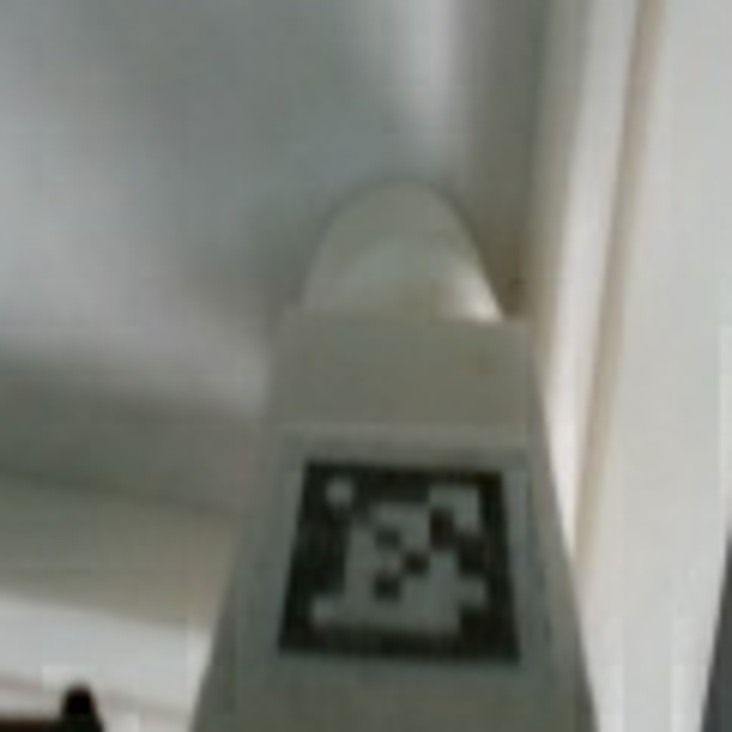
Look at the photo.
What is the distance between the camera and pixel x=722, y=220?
12.9cm
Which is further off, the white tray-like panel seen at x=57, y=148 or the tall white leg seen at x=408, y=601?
The white tray-like panel
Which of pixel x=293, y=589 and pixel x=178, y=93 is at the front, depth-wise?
Pixel x=293, y=589
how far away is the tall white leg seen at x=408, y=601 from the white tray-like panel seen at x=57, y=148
8.8cm
